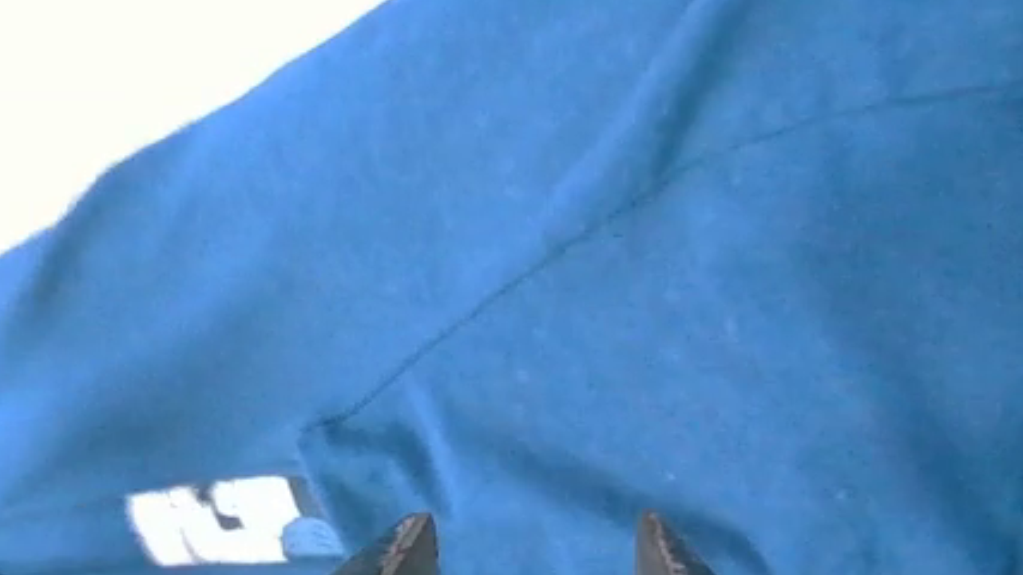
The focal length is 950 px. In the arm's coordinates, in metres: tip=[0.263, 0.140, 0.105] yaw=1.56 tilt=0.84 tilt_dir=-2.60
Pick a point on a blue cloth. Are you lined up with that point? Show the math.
Blue cloth: at (810, 209)
Going straight down, the gripper lands at: (742, 438)
Gap right in the picture: about 0.014 m
Gap up in the picture: about 0.054 m
Picture right, in the arm's axes = (cos(yaw), sin(yaw)) = (cos(1.56), sin(1.56)) = (0.011, 1.000)
Picture up, in the arm's axes = (-sin(yaw), cos(yaw)) = (-1.000, 0.011)
Move = gap right * picture right + gap up * picture up = 0.014 * (0.011, 1.000) + 0.054 * (-1.000, 0.011) = (-0.054, 0.015) m
Target = tip + move = (0.263, 0.140) + (-0.054, 0.015) = (0.209, 0.155) m
Length of the move = sqrt((-0.054)^2 + 0.015^2) = 0.056 m
Lined up (within 0.02 m)? 0.056 >= 0.02, so no
